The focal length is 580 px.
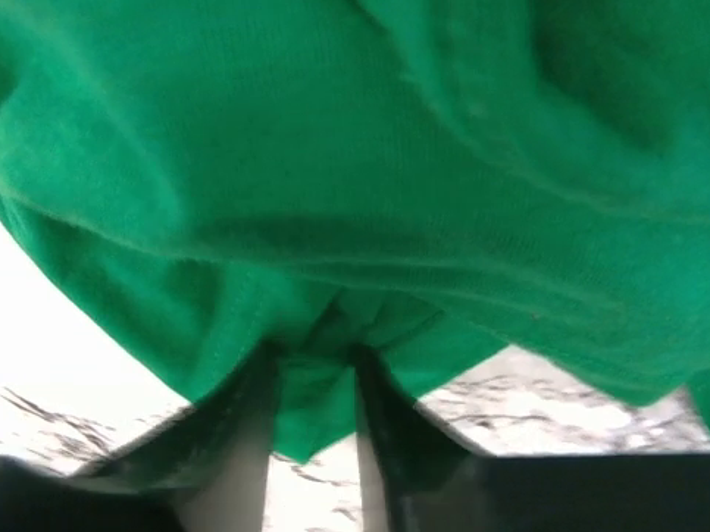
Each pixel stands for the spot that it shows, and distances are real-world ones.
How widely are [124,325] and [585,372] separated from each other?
4.10 inches

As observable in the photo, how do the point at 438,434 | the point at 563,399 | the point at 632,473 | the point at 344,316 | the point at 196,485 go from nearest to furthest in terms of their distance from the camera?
1. the point at 632,473
2. the point at 196,485
3. the point at 438,434
4. the point at 344,316
5. the point at 563,399

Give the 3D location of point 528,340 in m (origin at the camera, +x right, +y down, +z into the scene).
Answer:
(0.033, 0.014, 0.110)

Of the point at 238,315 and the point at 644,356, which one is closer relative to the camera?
the point at 644,356

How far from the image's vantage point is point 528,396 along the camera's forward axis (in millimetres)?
161

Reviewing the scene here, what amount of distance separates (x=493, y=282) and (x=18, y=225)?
0.09 m

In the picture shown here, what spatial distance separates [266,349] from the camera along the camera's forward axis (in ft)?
0.46

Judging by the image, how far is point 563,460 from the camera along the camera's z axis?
34 millimetres

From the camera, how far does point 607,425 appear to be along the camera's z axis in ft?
0.54

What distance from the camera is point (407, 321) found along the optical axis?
0.14 meters

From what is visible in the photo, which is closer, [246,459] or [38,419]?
[246,459]

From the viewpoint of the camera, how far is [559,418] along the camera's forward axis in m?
0.17

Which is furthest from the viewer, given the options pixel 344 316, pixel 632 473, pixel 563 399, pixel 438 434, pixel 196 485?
pixel 563 399

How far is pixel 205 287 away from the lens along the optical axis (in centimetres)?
13.5

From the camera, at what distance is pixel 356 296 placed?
0.13 meters

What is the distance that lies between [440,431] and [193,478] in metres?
0.04

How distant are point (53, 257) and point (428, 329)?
86 mm

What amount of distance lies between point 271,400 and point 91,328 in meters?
0.06

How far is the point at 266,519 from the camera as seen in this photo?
0.19 metres

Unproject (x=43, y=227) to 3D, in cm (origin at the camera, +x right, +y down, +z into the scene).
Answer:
(-6.2, -0.8, 11.2)

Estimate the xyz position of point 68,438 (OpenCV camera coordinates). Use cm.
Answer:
(-8.9, 5.3, 17.3)

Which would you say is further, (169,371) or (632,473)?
(169,371)

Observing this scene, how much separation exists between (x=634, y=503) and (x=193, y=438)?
0.07 m
